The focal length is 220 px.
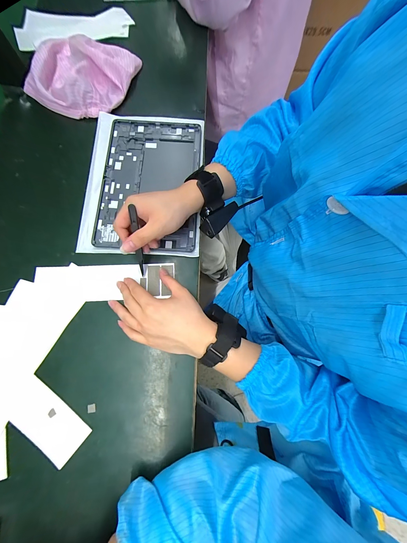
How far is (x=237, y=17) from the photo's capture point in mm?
496

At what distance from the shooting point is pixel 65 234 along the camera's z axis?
1.227 feet

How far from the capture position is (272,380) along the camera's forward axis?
0.278m

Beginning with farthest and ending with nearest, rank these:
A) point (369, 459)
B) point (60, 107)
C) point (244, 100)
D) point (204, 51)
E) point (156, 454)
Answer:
point (244, 100), point (204, 51), point (60, 107), point (156, 454), point (369, 459)

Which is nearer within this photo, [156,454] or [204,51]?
[156,454]

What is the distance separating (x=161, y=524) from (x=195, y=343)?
18.3 centimetres

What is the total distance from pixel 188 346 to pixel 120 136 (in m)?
0.404

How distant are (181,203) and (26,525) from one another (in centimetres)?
46.1

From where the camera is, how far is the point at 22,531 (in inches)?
10.79

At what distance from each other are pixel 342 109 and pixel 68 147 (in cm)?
44.1

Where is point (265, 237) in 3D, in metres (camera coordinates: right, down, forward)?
(0.098, -0.053, 0.342)

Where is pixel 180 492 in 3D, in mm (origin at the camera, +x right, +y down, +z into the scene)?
(-25, 243, 240)

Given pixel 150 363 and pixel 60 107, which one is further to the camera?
pixel 60 107

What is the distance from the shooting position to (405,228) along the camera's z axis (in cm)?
13.8

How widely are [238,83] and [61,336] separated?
79.9 cm

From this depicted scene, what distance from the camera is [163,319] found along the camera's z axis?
0.289 meters

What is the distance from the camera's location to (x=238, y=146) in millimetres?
323

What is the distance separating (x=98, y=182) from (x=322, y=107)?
35.2cm

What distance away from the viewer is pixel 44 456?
11.56 inches

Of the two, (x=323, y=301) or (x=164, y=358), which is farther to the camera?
(x=164, y=358)

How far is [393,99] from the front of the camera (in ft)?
0.505

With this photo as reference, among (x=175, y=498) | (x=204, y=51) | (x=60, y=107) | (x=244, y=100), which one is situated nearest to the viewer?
(x=175, y=498)

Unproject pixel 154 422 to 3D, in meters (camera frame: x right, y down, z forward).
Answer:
(-0.068, 0.211, 0.303)
